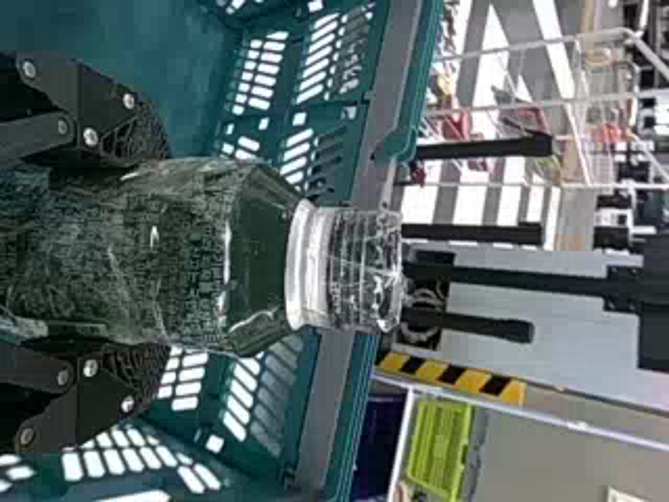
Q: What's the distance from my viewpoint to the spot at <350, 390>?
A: 31.3 cm
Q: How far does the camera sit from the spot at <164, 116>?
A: 44.8 cm
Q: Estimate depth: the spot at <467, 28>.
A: 295.1 cm
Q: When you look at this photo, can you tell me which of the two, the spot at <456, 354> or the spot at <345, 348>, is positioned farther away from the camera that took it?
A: the spot at <456, 354>
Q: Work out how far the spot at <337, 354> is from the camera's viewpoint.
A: 32.3 cm
